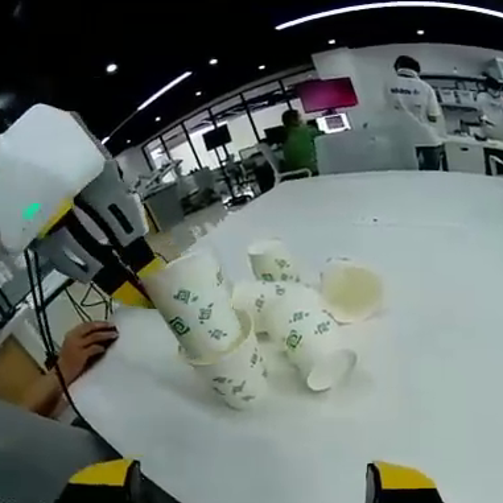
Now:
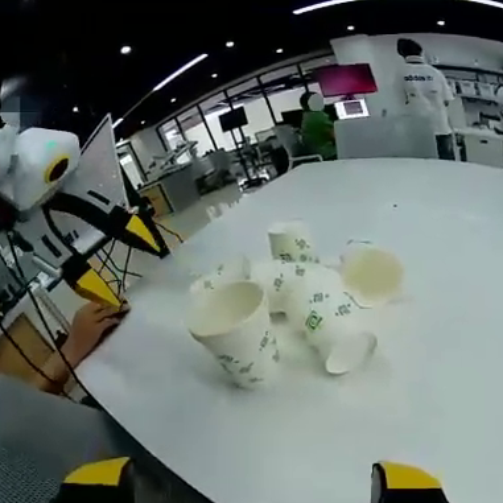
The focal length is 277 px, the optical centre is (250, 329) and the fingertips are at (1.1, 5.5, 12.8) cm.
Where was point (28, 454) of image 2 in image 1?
[22, 474]
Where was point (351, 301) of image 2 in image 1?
[330, 318]
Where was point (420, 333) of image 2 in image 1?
[401, 345]
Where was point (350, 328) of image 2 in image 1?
[330, 346]
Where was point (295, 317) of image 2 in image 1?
[276, 336]
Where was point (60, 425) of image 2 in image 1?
[52, 446]
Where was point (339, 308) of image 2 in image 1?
[319, 326]
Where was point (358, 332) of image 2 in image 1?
[337, 349]
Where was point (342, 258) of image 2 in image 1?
[322, 275]
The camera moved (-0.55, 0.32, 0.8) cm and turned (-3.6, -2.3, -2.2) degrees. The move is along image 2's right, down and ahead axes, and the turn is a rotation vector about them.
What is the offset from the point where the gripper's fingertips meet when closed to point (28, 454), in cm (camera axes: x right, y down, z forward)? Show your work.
Same point in image 1: (22, 474)
Lens distortion: too large to triangulate
Depth ≈ 17.2 cm
Right of the camera ≈ -20.3 cm
Down from the camera ≈ 11.5 cm
From the fingertips = (right, down, depth) - fingertips = (-20.3, 11.5, 17.2) - (1.1, 5.5, 12.8) = (-21.4, 6.0, 4.4) cm
If I closed now, would that point be between the fingertips? no
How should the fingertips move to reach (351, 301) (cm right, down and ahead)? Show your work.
Same point in image 1: (330, 318)
Lens distortion: small
With the camera's turn undone = (330, 318) rotated by (3.6, 2.3, 2.2) degrees = (343, 304)
Disparity in x = 343 - 351 = -8 px, too small to triangulate
Depth ≈ 24.4 cm
Right of the camera ≈ 9.4 cm
Down from the camera ≈ -2.5 cm
From the fingertips = (right, down, depth) - fingertips = (9.4, -2.5, 24.4) - (1.1, 5.5, 12.8) = (8.3, -8.0, 11.6) cm
If I closed now, would that point be between the fingertips? no
